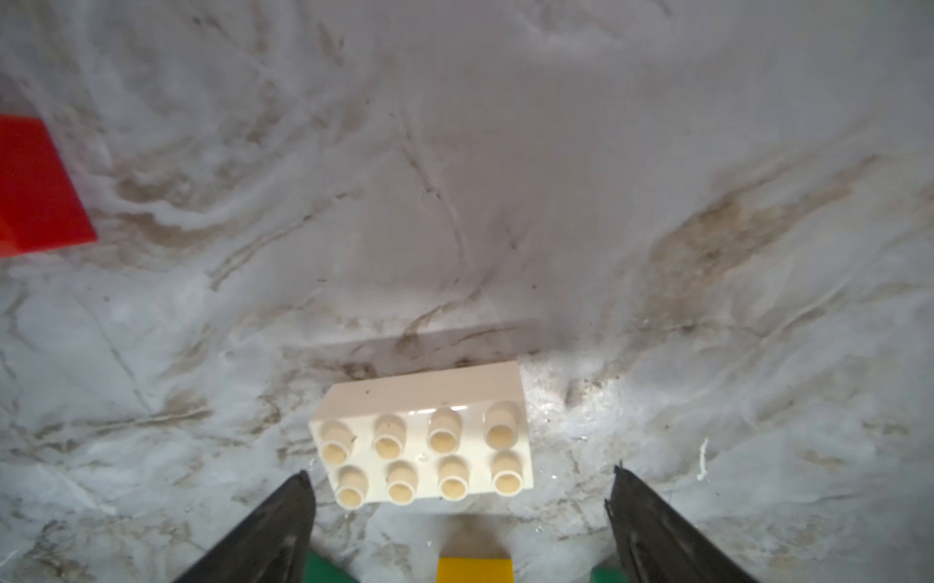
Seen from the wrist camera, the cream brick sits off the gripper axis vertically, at 1 cm up.
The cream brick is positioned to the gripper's left.
